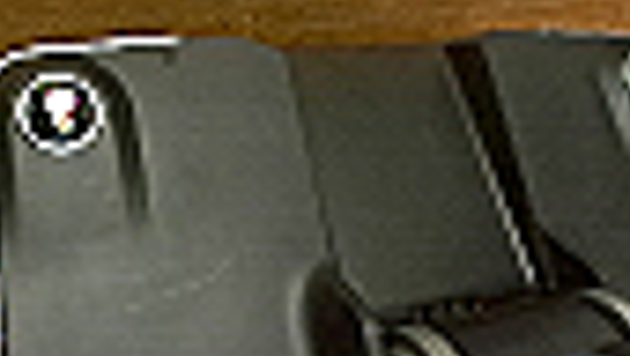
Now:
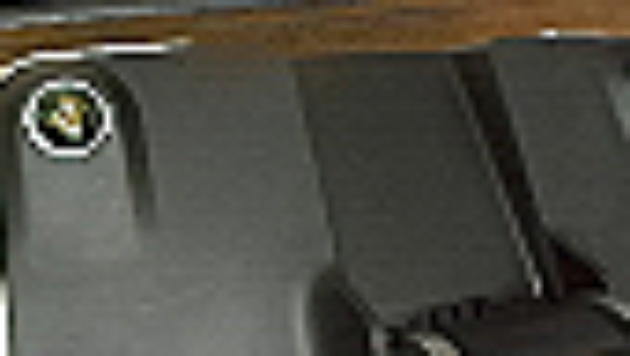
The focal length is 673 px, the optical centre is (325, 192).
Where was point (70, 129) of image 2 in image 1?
[62, 123]
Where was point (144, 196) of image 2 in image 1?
[137, 191]
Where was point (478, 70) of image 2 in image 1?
[470, 62]
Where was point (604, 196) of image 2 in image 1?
[596, 190]
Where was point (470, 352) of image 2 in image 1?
[462, 345]
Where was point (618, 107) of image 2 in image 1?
[612, 102]
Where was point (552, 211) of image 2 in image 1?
[545, 207]
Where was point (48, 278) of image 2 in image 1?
[40, 273]
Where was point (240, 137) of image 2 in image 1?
[234, 131]
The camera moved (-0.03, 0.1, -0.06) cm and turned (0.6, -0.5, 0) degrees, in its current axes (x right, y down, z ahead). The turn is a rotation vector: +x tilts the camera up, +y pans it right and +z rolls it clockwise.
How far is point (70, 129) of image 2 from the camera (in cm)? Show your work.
In image 1: (62, 123)
Lens distortion: small
Corrected for the turn = (62, 123) rotated by (-0.6, 0.5, 0) degrees = (69, 130)
Shift in x = 69 - 70 = -1 px, too small to triangulate
Depth by eye ~ 43.6 cm
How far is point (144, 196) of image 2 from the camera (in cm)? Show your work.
In image 1: (137, 191)
Lens distortion: small
Corrected for the turn = (137, 191) rotated by (-0.6, 0.5, 0) degrees = (143, 198)
Shift in y = 198 - 196 = 2 px, too small to triangulate
Depth by eye ~ 45.7 cm
